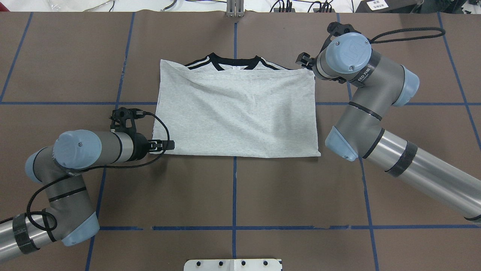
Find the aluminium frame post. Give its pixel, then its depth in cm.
(234, 8), 99.1 cm
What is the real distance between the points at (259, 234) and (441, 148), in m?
0.652
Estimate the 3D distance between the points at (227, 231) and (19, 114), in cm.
78.3
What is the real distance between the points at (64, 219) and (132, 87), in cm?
50.0
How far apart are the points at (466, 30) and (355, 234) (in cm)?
92.6
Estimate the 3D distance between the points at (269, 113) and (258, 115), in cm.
3.9
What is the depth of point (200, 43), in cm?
98.6
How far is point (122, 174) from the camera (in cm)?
80.8
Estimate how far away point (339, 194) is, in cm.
79.3
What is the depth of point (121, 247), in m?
0.735
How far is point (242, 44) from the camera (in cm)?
98.5
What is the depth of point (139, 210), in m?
0.769
